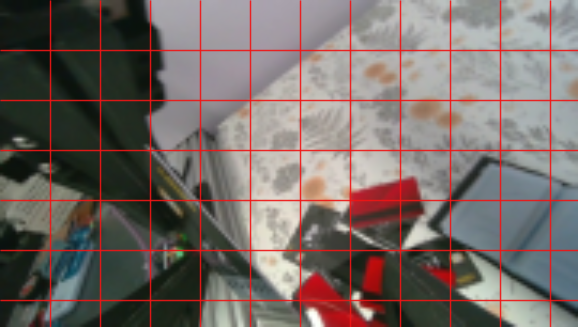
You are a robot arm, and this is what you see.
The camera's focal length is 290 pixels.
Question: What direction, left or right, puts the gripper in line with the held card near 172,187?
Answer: left

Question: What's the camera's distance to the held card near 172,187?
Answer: 0.09 m

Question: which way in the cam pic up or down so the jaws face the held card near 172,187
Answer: up

